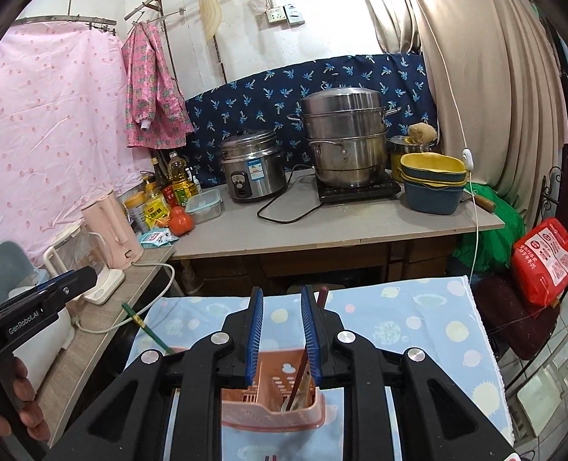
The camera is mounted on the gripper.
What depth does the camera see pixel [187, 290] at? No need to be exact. about 86 centimeters
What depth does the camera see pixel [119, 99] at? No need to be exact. about 79 centimeters
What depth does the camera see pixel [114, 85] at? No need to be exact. about 74 centimeters
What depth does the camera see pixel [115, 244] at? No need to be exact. about 58 centimeters
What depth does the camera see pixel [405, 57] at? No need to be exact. about 71 centimeters
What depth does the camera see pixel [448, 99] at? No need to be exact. about 65 centimeters
